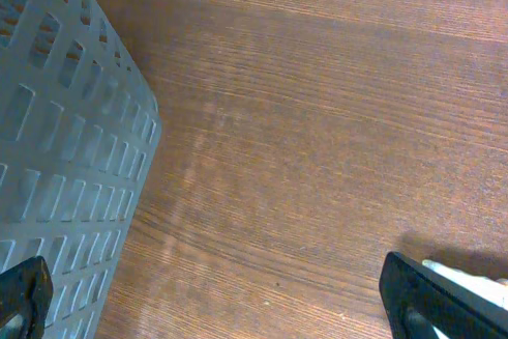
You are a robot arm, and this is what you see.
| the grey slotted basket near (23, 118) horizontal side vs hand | left |
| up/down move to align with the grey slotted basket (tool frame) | 2 cm up |
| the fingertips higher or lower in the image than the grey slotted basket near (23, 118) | lower |
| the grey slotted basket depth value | 16 cm |
